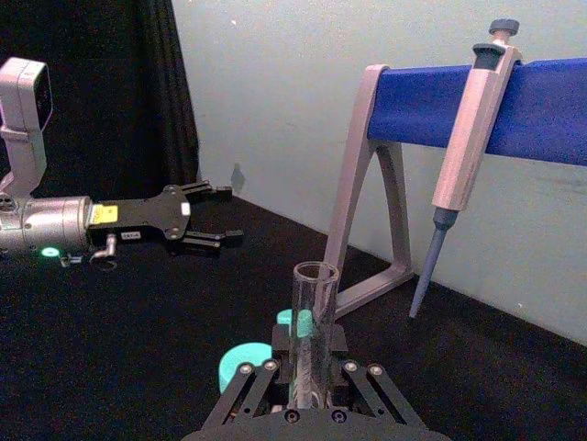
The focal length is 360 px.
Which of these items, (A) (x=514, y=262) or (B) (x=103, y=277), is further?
(B) (x=103, y=277)

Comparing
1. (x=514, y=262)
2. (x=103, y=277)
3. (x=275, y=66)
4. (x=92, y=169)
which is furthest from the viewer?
(x=92, y=169)

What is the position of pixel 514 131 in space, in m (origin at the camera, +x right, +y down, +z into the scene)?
(0.162, -0.065, 0.260)

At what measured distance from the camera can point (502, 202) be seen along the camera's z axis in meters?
0.401

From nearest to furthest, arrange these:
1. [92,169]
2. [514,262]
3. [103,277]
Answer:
[514,262] → [103,277] → [92,169]

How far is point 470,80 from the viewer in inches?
10.02

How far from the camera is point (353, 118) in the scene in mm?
376

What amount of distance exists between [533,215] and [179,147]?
838mm

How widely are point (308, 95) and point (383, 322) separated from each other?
0.389m

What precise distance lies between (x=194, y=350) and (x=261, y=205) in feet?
1.558

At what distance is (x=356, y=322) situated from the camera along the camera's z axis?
1.358 ft

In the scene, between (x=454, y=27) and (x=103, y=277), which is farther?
(x=103, y=277)

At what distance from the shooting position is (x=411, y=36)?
436 mm

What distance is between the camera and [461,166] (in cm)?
26.5

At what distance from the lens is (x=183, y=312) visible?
0.437 meters

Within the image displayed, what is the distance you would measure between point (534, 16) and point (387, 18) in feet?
0.563

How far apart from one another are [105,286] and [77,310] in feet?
0.186

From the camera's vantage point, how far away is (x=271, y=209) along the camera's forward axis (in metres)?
0.788

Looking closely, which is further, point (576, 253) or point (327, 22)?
point (327, 22)

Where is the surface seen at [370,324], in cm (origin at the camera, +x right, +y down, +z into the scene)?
(8.9, 11.8, 40.9)

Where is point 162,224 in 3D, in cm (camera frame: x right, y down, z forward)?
(-13.0, 0.4, 36.4)

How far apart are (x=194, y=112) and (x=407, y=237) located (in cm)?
70.6

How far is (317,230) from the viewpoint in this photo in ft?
2.227
